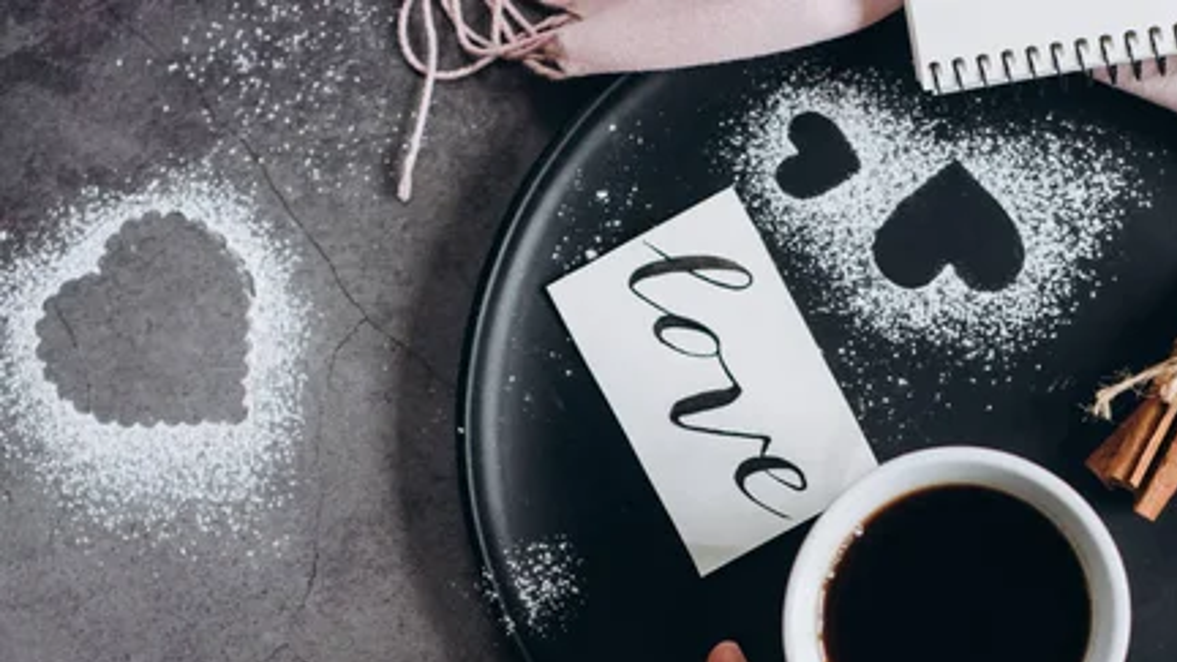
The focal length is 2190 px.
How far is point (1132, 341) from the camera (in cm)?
59.0
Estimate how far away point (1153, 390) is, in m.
0.580
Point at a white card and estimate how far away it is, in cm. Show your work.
Position in the image: (715, 380)
Edges: (644, 235), (788, 529)
Size in pixels = √((788 − 644)² + (529 − 235)²) = 327 px
Physical size ≈ 8.9 cm
Depth = focal length × physical size / size in pixels = 2190 × 8.9 / 327 = 59.6 cm
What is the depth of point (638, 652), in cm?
59.4
